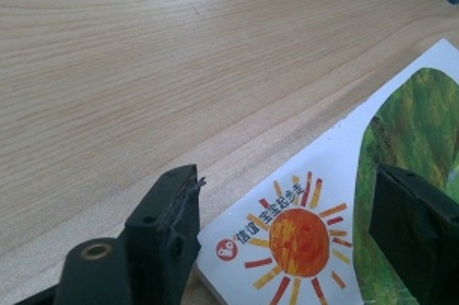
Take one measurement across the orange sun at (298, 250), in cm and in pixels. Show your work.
True size ≈ 3.9 cm
Edges: (297, 301), (300, 186)
Apparent size = √((300 - 297)² + (301 - 186)²) = 115 px
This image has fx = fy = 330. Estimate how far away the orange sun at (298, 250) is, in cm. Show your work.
Distance from the camera = focal length · true size / apparent size = 330 · 3.9 / 115 = 11.2 cm
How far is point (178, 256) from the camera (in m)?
0.077
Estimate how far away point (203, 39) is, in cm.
16.1
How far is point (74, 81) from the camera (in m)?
0.134
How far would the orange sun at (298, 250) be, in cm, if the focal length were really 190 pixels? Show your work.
Distance from the camera = focal length · true size / apparent size = 190 · 3.9 / 115 = 6.4 cm
